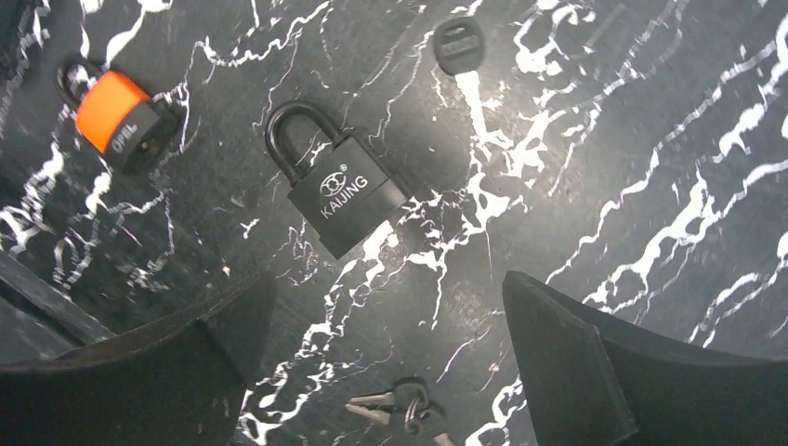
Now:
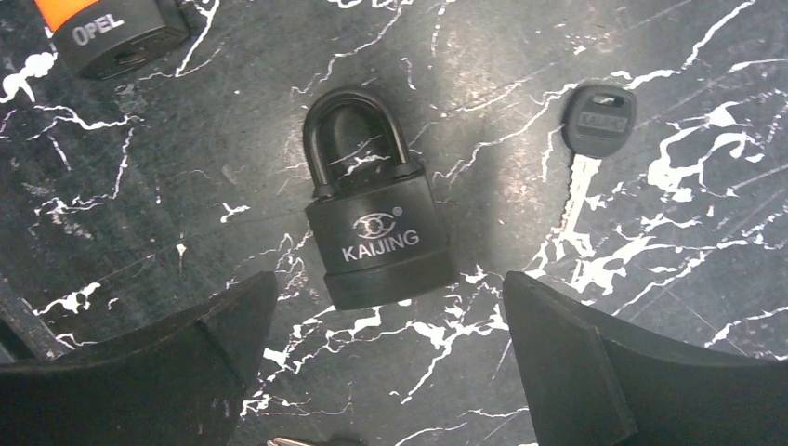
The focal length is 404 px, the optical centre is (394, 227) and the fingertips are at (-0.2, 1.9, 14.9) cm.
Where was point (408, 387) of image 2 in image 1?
[430, 313]
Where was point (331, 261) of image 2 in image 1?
[317, 223]
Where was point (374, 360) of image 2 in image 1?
[393, 301]
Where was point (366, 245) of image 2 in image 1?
[334, 200]
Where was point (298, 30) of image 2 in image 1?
[241, 85]
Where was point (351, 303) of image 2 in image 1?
[342, 247]
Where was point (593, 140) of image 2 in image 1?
[461, 60]
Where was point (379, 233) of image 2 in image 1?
[338, 188]
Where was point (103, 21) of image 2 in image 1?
[125, 130]
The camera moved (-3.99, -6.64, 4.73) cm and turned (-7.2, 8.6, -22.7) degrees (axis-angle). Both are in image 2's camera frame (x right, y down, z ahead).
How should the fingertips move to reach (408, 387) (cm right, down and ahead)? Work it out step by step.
Match in image 1: (430, 313)
Lens distortion: small
With the camera's turn undone = (430, 313) rotated by (7.2, -8.6, 22.7) degrees = (345, 258)
Shift in y = 258 − 387 = -129 px
Pixels from centre = 258 − 227 = 31 px
Depth = (focal length × move down − pixels from centre × move ahead) / shift = (404 × (-6.64) − 31 × 4.73) / (-129) = (-2682.56 − 146.63) / (-129) = -2829.19 / (-129) = 21.9 cm
Right of the camera = (x − centre x) × depth / focal length = (408 − 394) × 21.9 / 404 = 0.8 cm
Down from the camera = (y − centre y) × depth / focal length = (387 − 227) × 21.9 / 404 = 8.7 cm
Offset = (right, down, depth) − fingertips = (0.8, 8.7, 21.9) − (-0.2, 1.9, 14.9) = (1.0, 6.8, 7.0) cm
Between the fingers? no
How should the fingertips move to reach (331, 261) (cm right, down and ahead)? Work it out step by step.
Match in image 1: (317, 223)
Lens distortion: small
With the camera's turn undone = (317, 223) rotated by (7.2, -8.6, 22.7) degrees = (270, 128)
Shift in y = 128 − 261 = -133 px
Pixels from centre = 128 − 227 = -99 px
Depth = (focal length × move down − pixels from centre × move ahead) / shift = (404 × (-6.64) − (-99) × 4.73) / (-133) = (-2682.56 − (-468.27)) / (-133) = -2214.29 / (-133) = 16.6 cm
Right of the camera = (x − centre x) × depth / focal length = (331 − 394) × 16.6 / 404 = -2.6 cm
Down from the camera = (y − centre y) × depth / focal length = (261 − 227) × 16.6 / 404 = 1.4 cm
Offset = (right, down, depth) − fingertips = (-2.6, 1.4, 16.6) − (-0.2, 1.9, 14.9) = (-2.4, -0.5, 1.7) cm
Between the fingers? maybe
